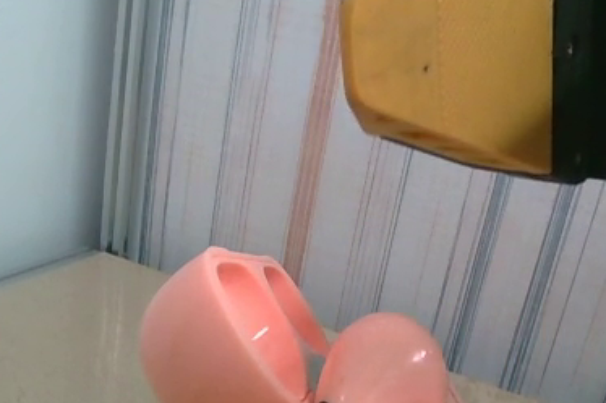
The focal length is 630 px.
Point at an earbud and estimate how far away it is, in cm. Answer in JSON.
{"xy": [381, 392], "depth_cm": 6.8}
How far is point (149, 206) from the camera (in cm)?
84.3
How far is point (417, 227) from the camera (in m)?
0.742
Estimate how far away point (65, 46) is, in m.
0.763
